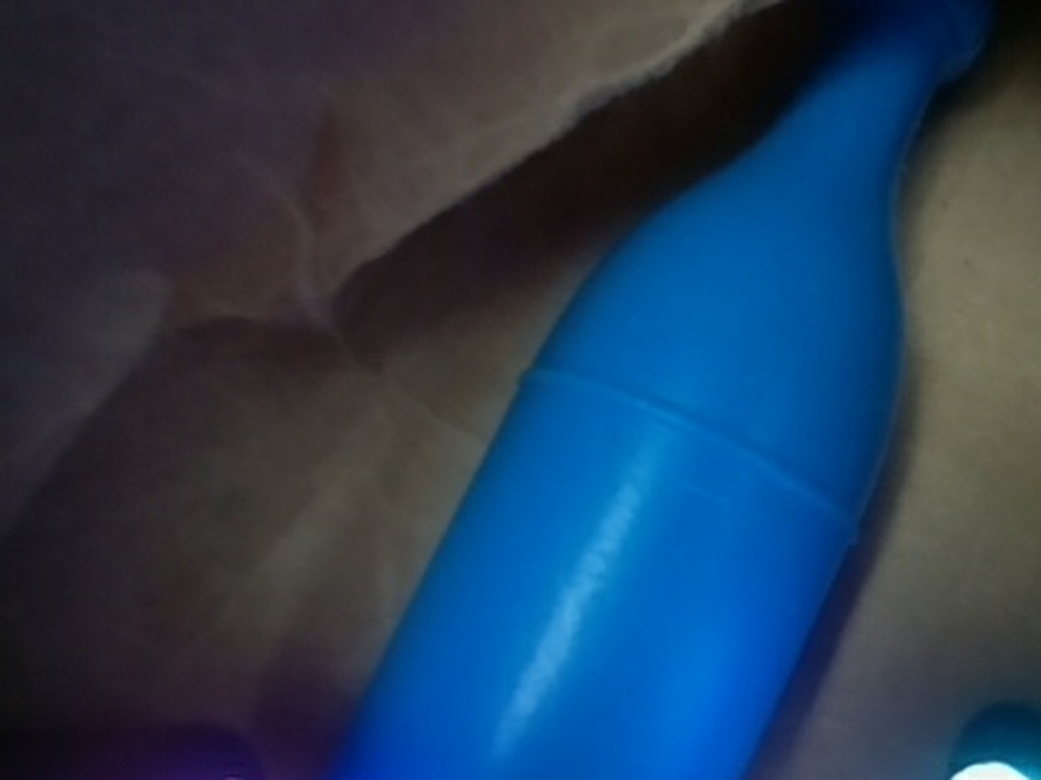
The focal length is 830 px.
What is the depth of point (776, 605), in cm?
6.9
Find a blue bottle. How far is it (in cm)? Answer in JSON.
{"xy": [653, 560], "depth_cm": 6.6}
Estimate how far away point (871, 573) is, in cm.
8.5
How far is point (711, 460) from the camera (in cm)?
6.7
